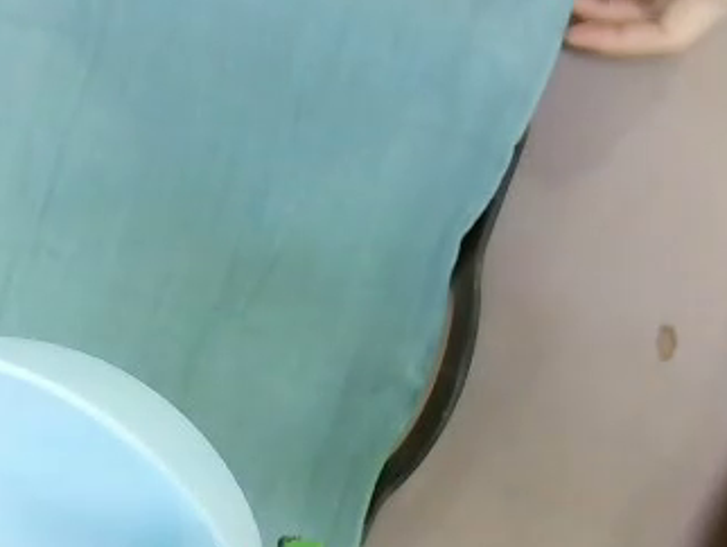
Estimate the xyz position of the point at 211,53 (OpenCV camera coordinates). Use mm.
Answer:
(-68, -102, 364)

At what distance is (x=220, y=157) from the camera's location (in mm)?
368

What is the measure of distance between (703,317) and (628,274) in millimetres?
43

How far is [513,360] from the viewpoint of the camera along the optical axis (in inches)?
14.59

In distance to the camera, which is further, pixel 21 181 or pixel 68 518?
pixel 21 181

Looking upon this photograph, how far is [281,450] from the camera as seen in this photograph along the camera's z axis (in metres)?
0.370

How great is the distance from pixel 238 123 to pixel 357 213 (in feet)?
0.224

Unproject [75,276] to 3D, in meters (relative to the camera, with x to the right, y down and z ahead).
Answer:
(-0.136, 0.000, 0.372)

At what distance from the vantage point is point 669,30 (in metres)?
0.327

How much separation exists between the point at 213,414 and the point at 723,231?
25.4 centimetres

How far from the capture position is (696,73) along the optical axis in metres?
0.357

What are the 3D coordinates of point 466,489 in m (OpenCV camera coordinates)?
(0.050, 0.100, 0.375)

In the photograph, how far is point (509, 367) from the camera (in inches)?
14.60

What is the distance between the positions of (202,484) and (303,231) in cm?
24.5

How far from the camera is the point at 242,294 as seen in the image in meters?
0.367

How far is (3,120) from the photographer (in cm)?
37.0

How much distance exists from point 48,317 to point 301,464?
0.140m

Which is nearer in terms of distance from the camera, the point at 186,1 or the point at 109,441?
the point at 109,441

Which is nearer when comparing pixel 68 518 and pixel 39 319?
pixel 68 518

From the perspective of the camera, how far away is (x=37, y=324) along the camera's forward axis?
373 mm

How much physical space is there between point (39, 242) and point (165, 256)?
6.5 centimetres
